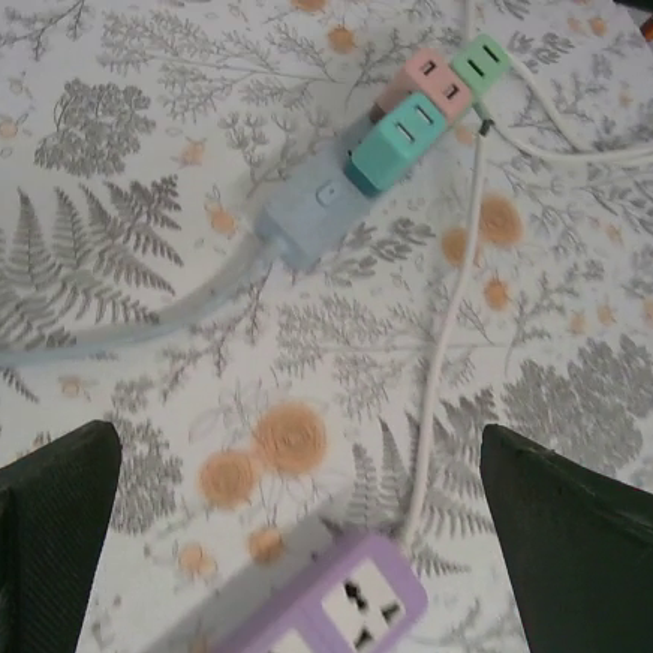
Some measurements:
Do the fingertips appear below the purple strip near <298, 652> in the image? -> nope
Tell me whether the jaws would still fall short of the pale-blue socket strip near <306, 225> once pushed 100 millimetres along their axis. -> yep
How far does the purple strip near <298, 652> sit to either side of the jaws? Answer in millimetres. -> right by 2 millimetres
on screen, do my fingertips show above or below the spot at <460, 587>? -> above
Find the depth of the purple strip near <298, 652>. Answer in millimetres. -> 267 millimetres
